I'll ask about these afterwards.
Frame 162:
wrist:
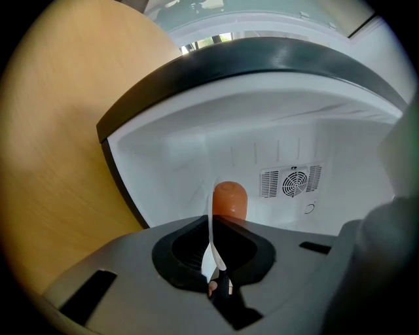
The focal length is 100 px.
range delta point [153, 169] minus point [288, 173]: -12.8 centimeters
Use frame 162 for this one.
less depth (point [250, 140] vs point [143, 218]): point [143, 218]
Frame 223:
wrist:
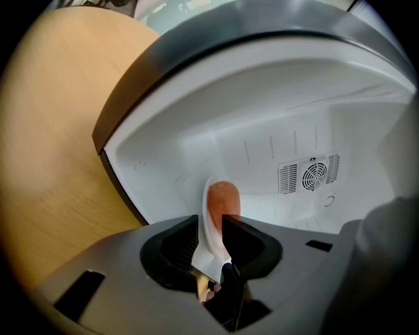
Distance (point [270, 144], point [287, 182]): 11.8 centimeters
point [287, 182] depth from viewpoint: 22.6 centimeters
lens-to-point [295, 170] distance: 20.7 centimeters
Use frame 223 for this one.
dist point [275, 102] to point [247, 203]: 27.8 centimeters
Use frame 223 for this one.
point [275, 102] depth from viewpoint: 15.7 centimeters
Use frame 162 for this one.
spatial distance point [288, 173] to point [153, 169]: 30.8 centimeters
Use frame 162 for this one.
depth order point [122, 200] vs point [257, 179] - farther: point [257, 179]
